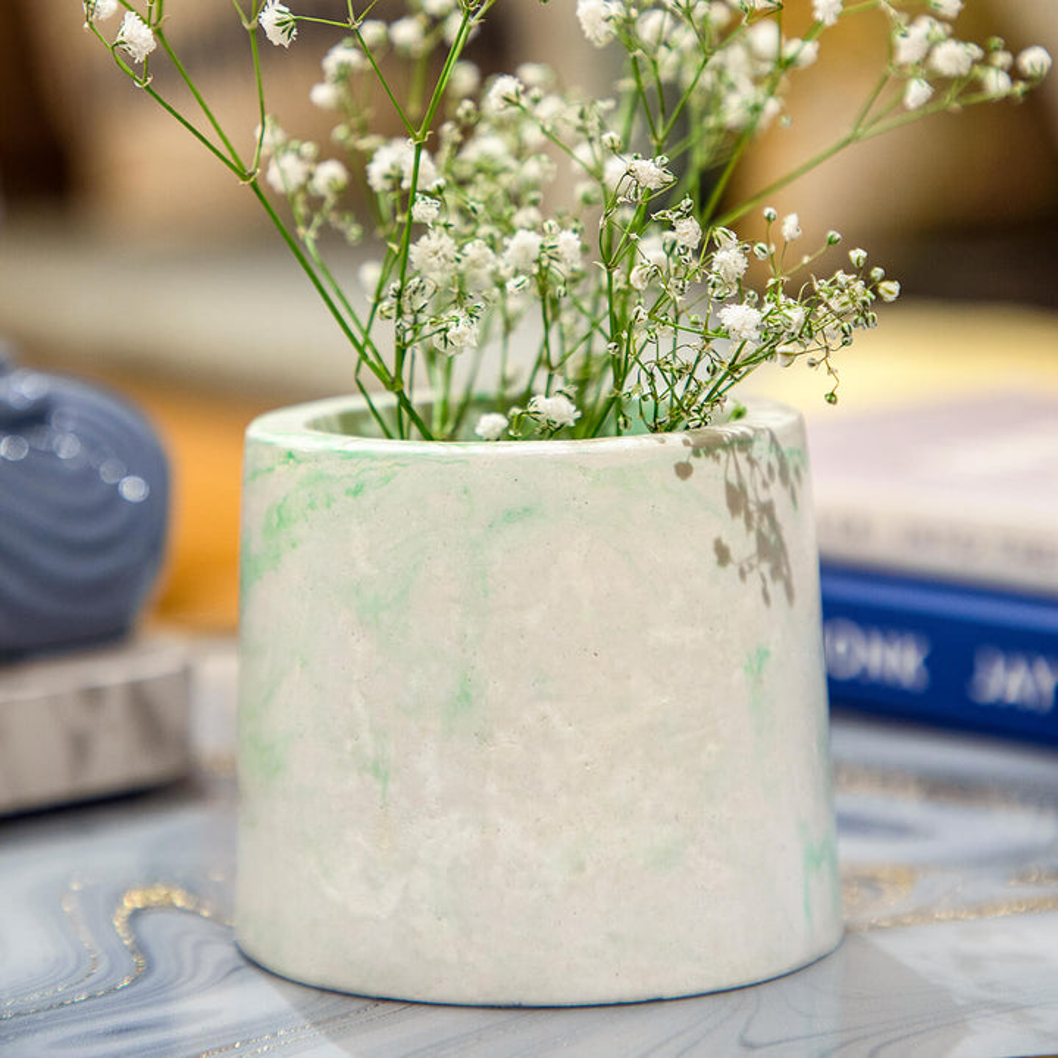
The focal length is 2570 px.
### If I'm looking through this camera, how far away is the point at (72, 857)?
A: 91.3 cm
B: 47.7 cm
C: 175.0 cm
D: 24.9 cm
B: 47.7 cm

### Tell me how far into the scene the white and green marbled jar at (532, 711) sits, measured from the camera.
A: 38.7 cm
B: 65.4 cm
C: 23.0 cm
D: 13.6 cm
A: 38.7 cm

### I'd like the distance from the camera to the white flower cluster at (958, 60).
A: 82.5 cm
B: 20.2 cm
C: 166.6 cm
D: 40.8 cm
D: 40.8 cm

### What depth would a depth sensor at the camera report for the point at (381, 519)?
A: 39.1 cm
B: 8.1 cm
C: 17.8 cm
A: 39.1 cm

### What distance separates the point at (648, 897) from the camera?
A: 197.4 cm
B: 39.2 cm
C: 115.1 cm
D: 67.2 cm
B: 39.2 cm

